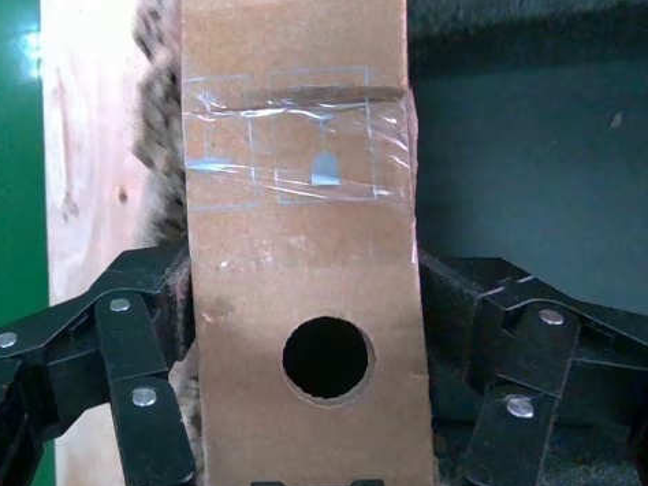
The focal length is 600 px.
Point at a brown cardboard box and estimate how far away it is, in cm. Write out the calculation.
Pixel: (301, 221)
Endpoints: (191, 235), (413, 222)
Size in pixels = √((413 − 191)² + (235 − 222)²) = 222 px
Real size ≈ 5.2 cm
Distance = focal length × real size ÷ size in pixels = 600 × 5.2 ÷ 222 = 14.1 cm
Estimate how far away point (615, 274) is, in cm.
35.6
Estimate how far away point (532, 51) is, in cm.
33.4
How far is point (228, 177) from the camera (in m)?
0.143
